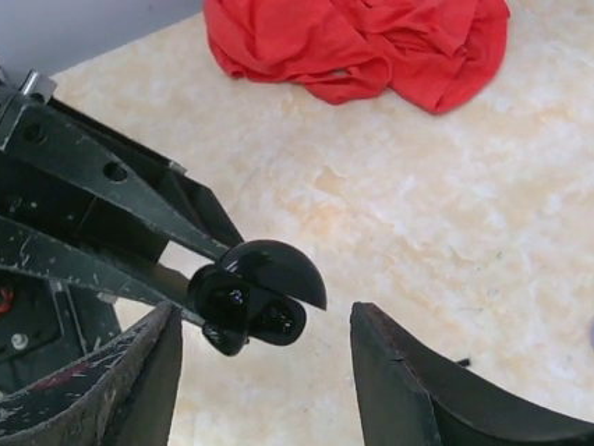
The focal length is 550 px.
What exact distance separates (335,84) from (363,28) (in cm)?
7.9

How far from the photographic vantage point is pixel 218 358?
0.47 meters

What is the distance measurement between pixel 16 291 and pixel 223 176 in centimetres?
23.3

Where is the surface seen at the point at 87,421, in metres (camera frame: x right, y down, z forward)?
(-0.028, 0.026, 0.070)

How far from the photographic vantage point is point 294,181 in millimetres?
563

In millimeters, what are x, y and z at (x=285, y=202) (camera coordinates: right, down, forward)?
(-12, -20, 551)

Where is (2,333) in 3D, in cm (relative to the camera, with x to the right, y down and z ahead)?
(-27.4, 10.3, 49.4)

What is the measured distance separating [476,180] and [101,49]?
1.701ft

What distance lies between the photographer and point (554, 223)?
50.9cm

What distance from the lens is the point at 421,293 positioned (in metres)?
0.49

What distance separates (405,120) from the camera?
23.22 inches

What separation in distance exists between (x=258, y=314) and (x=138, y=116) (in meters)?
0.48

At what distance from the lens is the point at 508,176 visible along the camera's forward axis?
54.0 centimetres

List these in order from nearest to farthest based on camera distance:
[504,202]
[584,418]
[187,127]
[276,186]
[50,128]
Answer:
[50,128], [584,418], [504,202], [276,186], [187,127]

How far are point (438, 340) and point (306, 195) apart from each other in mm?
191

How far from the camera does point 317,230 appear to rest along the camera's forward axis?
0.53 metres

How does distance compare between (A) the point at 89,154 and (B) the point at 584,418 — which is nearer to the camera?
(A) the point at 89,154

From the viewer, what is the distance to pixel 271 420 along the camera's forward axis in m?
0.44

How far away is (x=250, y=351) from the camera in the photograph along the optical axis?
1.553 feet

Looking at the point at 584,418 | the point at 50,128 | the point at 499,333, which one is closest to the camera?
the point at 50,128

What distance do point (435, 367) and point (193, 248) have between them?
0.14m

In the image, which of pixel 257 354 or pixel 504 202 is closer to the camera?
pixel 257 354

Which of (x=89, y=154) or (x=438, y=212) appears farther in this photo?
(x=438, y=212)
